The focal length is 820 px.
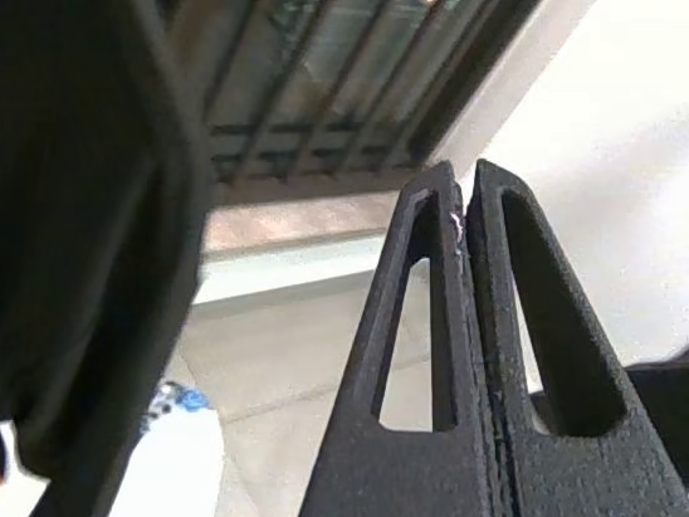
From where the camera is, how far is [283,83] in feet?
4.644

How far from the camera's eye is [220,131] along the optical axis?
1407 millimetres

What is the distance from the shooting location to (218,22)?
1.228 m

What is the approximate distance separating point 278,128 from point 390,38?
0.859ft

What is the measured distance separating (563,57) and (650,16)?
19.4cm

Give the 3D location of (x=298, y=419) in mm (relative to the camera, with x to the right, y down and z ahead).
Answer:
(-88, 335, 1757)

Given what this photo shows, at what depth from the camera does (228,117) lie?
4.592 feet

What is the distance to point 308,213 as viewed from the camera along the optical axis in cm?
174.1

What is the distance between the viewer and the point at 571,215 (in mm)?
1796

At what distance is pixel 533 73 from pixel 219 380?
0.924m

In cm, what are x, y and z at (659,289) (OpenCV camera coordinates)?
(68.3, 6.5, 173.2)

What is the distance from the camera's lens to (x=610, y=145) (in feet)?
5.573

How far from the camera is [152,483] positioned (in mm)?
1135

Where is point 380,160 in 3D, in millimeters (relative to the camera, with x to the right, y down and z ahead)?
(85, -216, 1773)

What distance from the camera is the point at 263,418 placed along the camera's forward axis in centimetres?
172.2

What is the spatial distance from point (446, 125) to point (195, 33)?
77.2 centimetres
